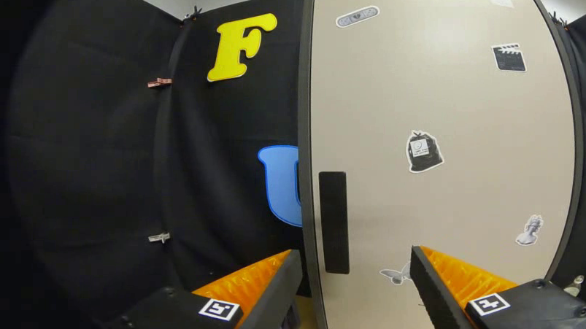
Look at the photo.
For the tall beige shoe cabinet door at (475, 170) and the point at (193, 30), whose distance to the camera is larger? The point at (193, 30) is further.
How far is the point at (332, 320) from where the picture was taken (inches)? Roughly 13.4 in.
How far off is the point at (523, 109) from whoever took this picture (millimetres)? It's roughly 200 mm from the lens.
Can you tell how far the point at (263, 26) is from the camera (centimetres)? About 77.8 cm from the camera.
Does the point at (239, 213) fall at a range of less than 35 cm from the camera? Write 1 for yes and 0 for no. 0
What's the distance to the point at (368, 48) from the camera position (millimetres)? I'd estimate 284 mm.
